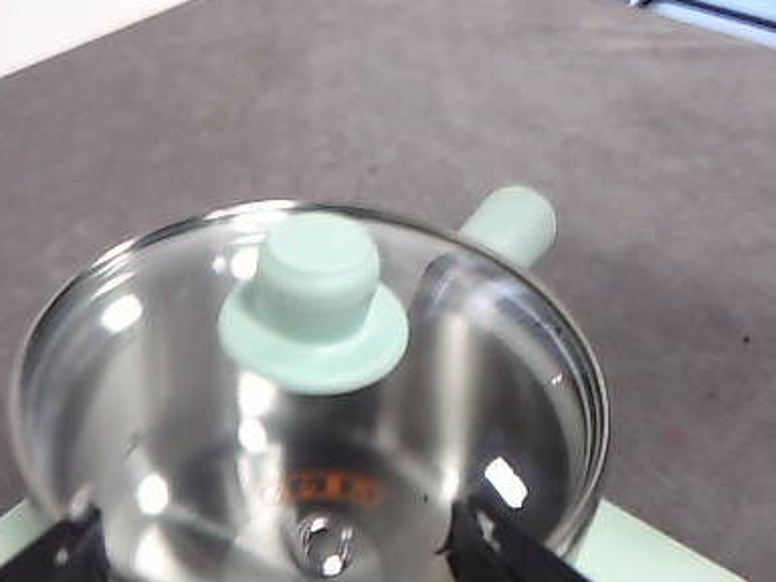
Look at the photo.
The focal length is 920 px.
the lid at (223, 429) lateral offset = 1.9 cm left
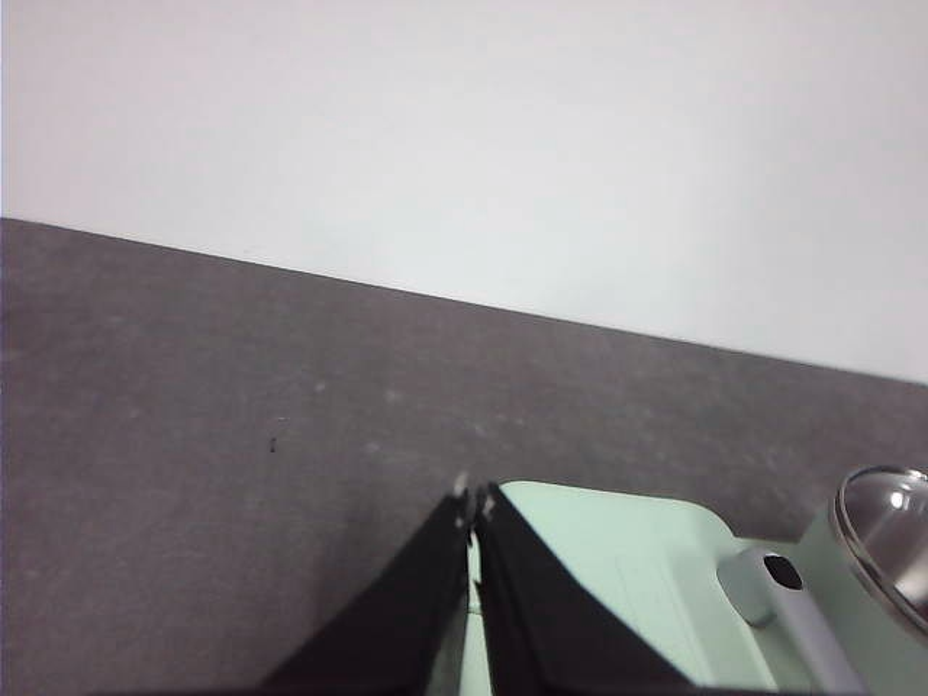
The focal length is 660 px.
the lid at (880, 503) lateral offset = 25.8 cm right
